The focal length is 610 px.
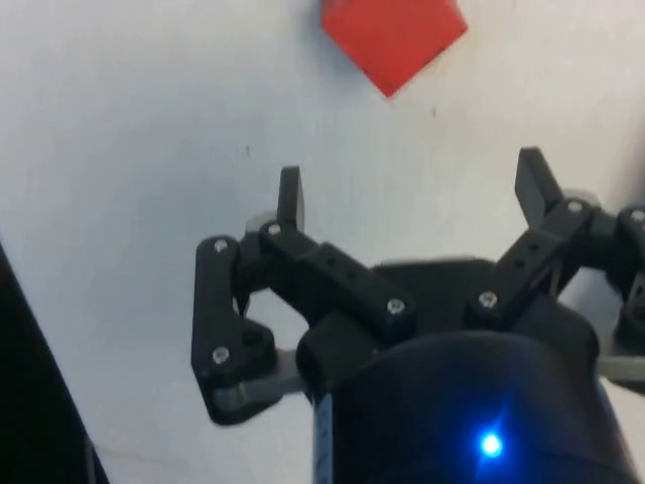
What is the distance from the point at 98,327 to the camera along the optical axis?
1.558 ft

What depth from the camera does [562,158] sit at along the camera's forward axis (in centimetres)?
37.6

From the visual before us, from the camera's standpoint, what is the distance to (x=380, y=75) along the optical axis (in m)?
0.291

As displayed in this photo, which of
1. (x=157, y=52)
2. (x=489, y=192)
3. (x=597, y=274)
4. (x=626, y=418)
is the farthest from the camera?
(x=626, y=418)

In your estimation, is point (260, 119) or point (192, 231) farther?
point (192, 231)

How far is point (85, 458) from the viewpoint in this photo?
58.7 cm

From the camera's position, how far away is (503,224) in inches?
16.05

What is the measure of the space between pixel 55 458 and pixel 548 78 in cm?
54.2

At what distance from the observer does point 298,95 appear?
0.352m

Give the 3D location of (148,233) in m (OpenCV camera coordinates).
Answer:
(-0.119, -0.013, 0.416)

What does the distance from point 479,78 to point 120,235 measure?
0.252 metres

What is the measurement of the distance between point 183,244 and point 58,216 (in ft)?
0.271

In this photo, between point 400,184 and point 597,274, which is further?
point 597,274

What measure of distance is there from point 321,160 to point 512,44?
0.125m

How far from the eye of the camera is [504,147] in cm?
37.2

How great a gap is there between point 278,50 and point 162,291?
20.2 centimetres

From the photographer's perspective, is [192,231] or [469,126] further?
[192,231]

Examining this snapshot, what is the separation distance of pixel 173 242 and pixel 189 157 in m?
0.069

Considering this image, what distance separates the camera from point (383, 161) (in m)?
0.379

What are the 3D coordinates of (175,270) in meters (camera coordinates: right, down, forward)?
(-0.106, 0.013, 0.437)

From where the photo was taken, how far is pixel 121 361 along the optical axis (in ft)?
1.639

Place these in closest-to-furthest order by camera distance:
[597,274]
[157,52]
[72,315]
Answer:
1. [157,52]
2. [597,274]
3. [72,315]

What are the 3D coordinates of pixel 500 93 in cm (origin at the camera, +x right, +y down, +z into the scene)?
(10.0, -9.1, 35.0)
